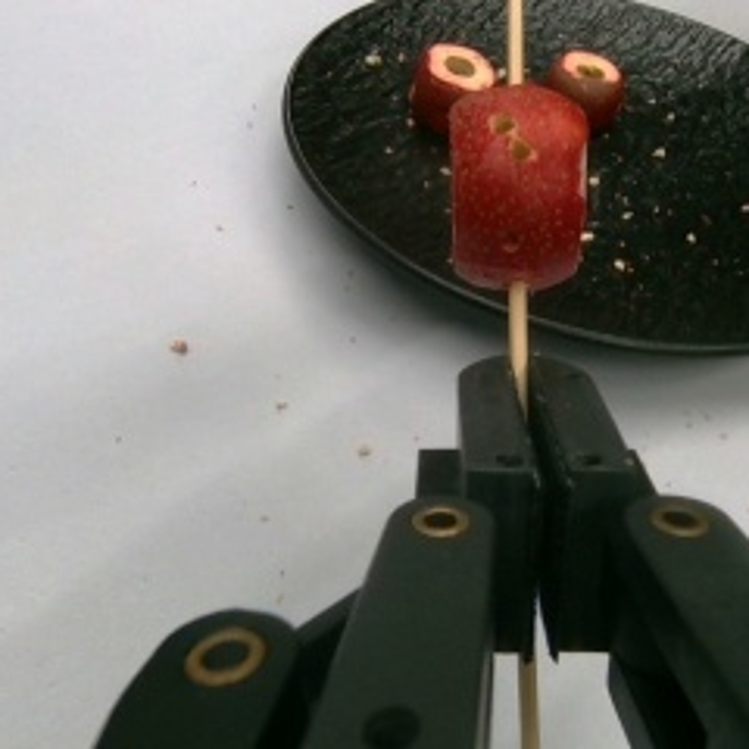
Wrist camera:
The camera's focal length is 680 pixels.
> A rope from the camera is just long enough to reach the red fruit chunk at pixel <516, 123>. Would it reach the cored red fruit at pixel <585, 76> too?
No
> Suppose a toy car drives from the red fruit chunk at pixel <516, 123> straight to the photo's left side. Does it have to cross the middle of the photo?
Yes
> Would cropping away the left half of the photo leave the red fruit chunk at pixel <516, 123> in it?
Yes
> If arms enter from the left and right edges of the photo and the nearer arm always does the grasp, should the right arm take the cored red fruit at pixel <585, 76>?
Yes
